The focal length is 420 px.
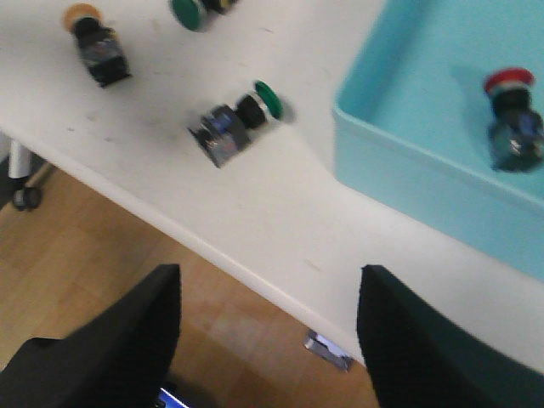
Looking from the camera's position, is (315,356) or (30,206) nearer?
(315,356)

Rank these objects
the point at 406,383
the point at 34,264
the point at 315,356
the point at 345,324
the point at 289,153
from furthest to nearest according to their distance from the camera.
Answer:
1. the point at 34,264
2. the point at 315,356
3. the point at 289,153
4. the point at 345,324
5. the point at 406,383

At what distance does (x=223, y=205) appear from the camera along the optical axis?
0.38 meters

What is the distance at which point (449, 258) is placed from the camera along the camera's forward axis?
0.35m

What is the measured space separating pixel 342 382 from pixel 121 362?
3.563 ft

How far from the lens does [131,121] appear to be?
41.0 centimetres

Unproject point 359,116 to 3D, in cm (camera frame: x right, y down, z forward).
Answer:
(8.1, -7.1, 38.0)

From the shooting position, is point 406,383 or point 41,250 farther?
point 41,250

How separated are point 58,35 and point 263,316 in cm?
86.5

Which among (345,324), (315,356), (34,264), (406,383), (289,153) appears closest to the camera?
(406,383)

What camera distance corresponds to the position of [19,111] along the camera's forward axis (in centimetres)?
41.5

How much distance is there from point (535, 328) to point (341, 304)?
14.9cm

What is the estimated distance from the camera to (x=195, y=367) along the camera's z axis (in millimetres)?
1075

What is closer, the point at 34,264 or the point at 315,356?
the point at 315,356

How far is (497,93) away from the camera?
37.2 centimetres

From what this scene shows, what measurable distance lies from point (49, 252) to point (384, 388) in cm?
132.1

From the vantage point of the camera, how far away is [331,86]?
1.374ft

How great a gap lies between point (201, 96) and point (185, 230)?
141mm

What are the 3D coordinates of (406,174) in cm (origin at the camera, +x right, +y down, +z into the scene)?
(10.2, -1.4, 31.2)

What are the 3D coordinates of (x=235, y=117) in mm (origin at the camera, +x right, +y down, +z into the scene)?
(-30, -68, 370)

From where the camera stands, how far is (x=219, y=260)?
0.36m

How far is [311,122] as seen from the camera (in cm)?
40.5

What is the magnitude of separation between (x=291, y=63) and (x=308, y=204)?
15.7 centimetres
